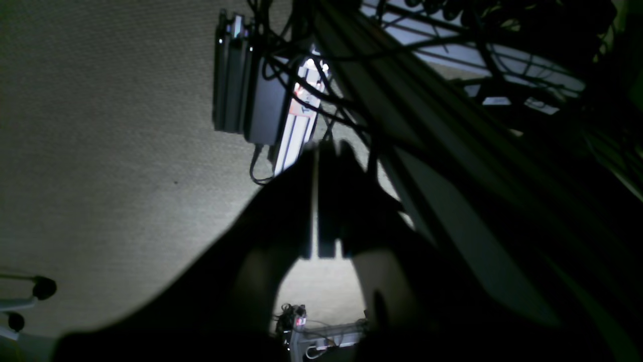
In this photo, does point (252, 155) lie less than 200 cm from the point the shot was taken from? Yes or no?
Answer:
yes
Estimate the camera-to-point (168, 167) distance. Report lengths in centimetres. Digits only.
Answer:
66.7
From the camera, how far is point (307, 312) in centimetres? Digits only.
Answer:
128.3
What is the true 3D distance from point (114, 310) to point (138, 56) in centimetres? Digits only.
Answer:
104.0
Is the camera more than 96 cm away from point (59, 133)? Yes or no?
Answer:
no
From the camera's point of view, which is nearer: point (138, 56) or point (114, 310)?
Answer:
point (138, 56)
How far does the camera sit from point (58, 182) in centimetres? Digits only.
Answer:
64.1
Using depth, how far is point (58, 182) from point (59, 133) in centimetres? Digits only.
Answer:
14.5
